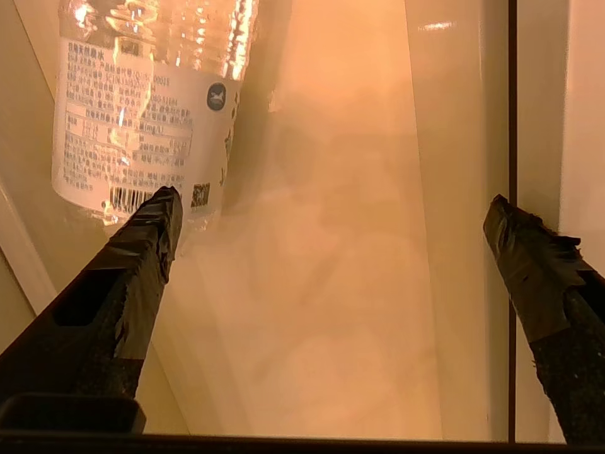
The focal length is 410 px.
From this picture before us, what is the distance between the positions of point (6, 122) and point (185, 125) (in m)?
0.074

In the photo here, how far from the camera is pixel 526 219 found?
109 millimetres

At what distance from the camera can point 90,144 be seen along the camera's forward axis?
0.460 ft

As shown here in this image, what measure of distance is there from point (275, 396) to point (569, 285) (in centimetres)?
22.1

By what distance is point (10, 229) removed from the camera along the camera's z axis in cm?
15.2

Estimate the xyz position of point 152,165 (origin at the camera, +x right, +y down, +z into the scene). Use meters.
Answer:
(-0.053, -0.022, 0.143)

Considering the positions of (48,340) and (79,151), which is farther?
(79,151)

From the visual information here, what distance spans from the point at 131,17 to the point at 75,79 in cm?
2.8

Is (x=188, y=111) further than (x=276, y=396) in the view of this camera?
No

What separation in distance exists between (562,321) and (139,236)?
3.77 inches

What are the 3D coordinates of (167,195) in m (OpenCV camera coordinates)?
(-0.040, -0.009, 0.118)

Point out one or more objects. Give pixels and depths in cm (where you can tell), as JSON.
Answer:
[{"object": "bare drawer floor", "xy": [322, 283]}, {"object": "bottle", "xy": [145, 107], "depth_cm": 13.6}]

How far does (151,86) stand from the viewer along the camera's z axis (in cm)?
13.4

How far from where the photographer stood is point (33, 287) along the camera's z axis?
16.1cm

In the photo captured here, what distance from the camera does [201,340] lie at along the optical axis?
0.251m

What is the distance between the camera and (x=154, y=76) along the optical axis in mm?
133

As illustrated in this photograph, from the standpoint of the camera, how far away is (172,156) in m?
0.145

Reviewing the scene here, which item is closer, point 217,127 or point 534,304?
point 534,304
